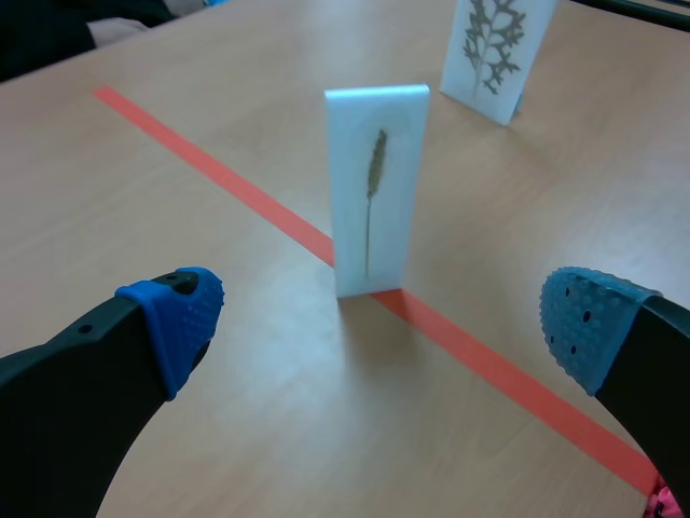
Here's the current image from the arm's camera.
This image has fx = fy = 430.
Give your best guess for how wide the card at (377,124) is.
1.9 in
Work out how far the card at (377,124) is from the camera's viewpoint.
8.0 in
